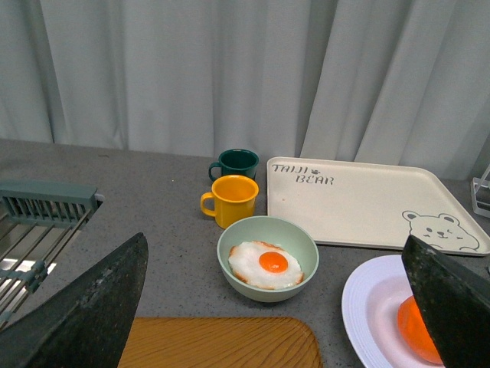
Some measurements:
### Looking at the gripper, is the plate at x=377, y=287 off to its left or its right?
Hmm, right.

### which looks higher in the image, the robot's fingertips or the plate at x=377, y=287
In the image, the robot's fingertips appear higher than the plate at x=377, y=287.

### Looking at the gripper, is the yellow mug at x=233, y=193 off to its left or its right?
Hmm, left.

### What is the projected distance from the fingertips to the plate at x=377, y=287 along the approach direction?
The plate at x=377, y=287 is 21 centimeters ahead.

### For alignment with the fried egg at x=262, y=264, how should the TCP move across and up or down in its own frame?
The alignment correction needed for the fried egg at x=262, y=264 in the end effector's frame is 2 centimeters to the right and 24 centimeters down.

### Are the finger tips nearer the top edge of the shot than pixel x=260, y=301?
Yes.

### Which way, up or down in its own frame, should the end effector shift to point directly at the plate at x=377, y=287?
To aim directly at the plate at x=377, y=287, the end effector must shift, in its own frame, down.

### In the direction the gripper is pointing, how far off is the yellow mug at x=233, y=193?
Roughly 38 centimeters ahead of the tips.

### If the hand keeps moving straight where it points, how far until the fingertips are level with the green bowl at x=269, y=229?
About 29 centimeters, forward only.

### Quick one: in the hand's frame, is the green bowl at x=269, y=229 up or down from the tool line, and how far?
The TCP, moving up or down in the gripper's own frame to center on the green bowl at x=269, y=229, needs to go 22 centimeters down.

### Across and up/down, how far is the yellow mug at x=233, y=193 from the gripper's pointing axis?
It's 3 centimeters to the left and 21 centimeters down.

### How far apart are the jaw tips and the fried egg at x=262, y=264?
Close to 34 centimeters.

